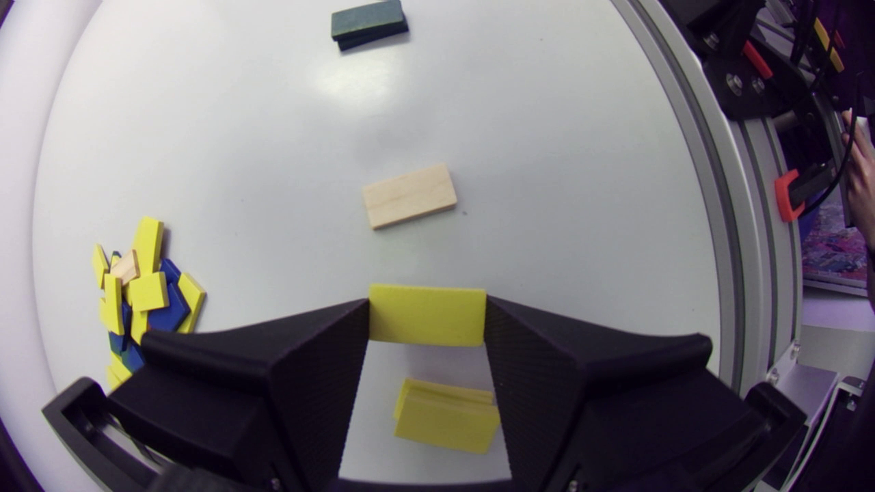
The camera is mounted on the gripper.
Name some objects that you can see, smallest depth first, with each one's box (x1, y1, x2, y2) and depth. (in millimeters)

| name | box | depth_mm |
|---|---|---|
| light wooden block | [363, 164, 457, 230] | 135 |
| blue block | [148, 284, 190, 331] | 135 |
| blue block | [159, 258, 181, 285] | 144 |
| dark green block | [332, 0, 407, 41] | 147 |

